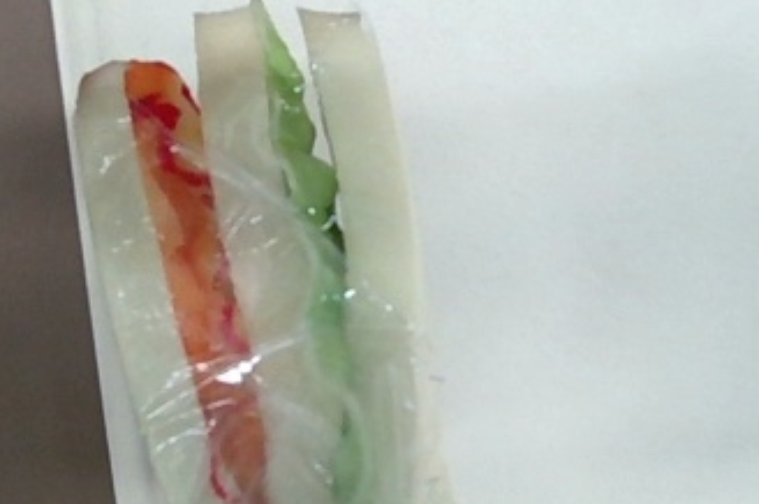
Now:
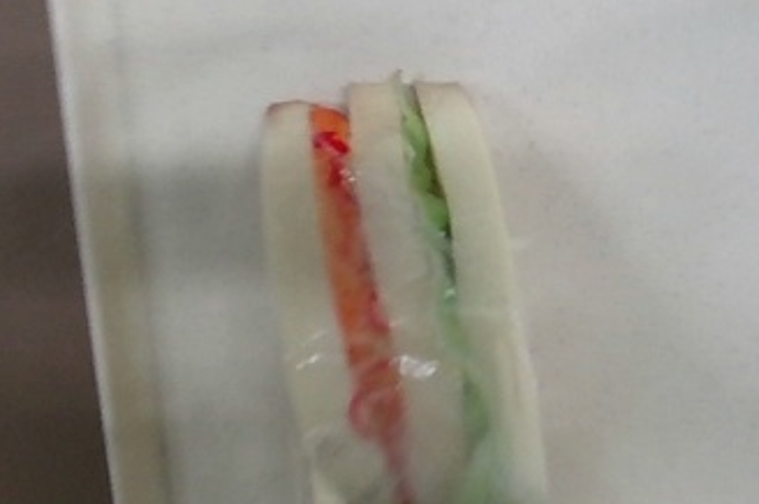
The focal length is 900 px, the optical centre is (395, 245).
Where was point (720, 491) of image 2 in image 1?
[526, 324]
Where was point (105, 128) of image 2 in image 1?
[88, 65]
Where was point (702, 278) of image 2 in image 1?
[512, 176]
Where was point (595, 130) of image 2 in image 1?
[439, 73]
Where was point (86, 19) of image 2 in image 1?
out of view
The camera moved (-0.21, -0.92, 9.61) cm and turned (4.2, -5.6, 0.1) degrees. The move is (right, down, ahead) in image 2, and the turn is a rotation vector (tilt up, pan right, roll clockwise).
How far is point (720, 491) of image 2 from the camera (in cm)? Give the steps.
Match in image 1: (526, 324)
Lens distortion: small
Without the rotation = (526, 324) rotated by (-4.2, 5.6, -0.1) degrees = (619, 393)
Parallax in x = 619 - 720 = -101 px
Pixels from centre = 619 - 395 = 224 px
Depth = (focal length * move right - pixels from centre * move ahead) / parallax = (900 * (-0.21) - 224 * 9.61) / (-101) = (-189 - 2152.64) / (-101) = -2341.64 / (-101) = 23.2 cm
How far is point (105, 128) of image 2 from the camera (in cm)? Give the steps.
Match in image 1: (88, 65)
Lens distortion: small
Without the rotation = (88, 65) rotated by (-4.2, 5.6, -0.1) degrees = (186, 137)
Parallax in x = 186 - 105 = 81 px
Pixels from centre = 186 - 395 = -209 px
Depth = (focal length * move right - pixels from centre * move ahead) / parallax = (900 * (-0.21) - (-209) * 9.61) / 81 = (-189 - (-2008.49)) / 81 = 1819.49 / 81 = 22.5 cm
